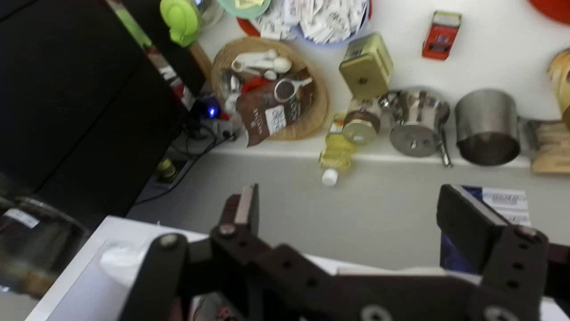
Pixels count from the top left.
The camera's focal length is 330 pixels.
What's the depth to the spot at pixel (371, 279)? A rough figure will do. 95 mm
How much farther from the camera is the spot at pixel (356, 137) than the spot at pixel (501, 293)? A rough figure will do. 660 mm
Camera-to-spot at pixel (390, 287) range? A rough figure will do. 92 mm
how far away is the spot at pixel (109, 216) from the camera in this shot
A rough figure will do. 600 mm
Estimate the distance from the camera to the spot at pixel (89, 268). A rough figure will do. 541 mm
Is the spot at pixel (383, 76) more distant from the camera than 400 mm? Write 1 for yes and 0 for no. 1
